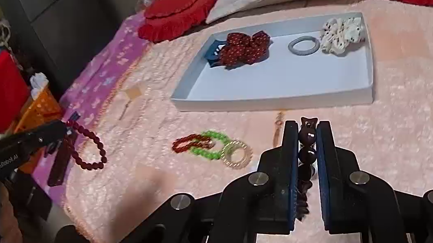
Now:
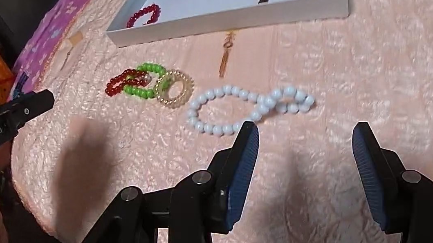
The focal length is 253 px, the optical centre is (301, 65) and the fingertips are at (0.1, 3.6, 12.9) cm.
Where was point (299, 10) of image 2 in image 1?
[334, 98]
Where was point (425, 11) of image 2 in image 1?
out of view
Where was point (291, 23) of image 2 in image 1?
[328, 107]
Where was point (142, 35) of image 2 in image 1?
[205, 106]
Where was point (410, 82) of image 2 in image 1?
[414, 156]
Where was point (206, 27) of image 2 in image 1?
[261, 107]
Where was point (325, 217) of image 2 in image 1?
out of view
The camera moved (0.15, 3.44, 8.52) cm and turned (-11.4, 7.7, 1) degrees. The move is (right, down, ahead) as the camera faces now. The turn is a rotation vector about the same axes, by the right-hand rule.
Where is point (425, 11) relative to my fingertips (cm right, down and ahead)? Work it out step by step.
In image 1: out of view, so can't triangulate
Estimated depth ≈ 25.1 cm
Right of the camera ≈ 13.7 cm
Down from the camera ≈ -5.9 cm
Offset = (right, down, depth) − fingertips = (13.7, -5.9, 25.1) − (0.1, 3.6, 12.9) = (13.6, -9.5, 12.2) cm
Between the fingers? no
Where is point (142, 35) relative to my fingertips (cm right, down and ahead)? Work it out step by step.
In image 1: (205, 106)
Lens distortion: too large to triangulate
Estimated depth ≈ 28.2 cm
Right of the camera ≈ -20.7 cm
Down from the camera ≈ -3.9 cm
Offset = (right, down, depth) − fingertips = (-20.7, -3.9, 28.2) − (0.1, 3.6, 12.9) = (-20.8, -7.5, 15.3) cm
Between the fingers? no
